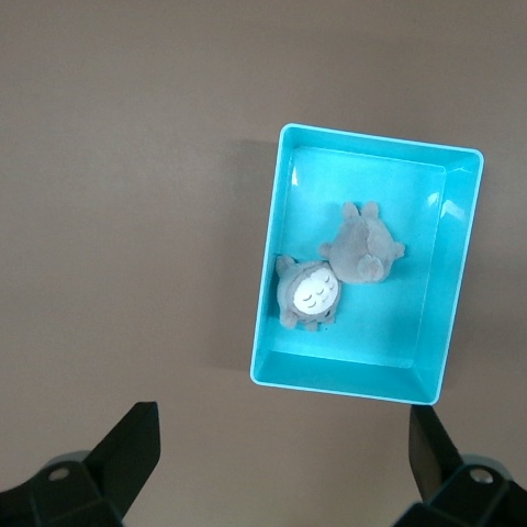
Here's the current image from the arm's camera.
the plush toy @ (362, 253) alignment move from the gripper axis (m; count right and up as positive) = (0.071, 0.050)
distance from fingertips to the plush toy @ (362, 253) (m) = 0.356
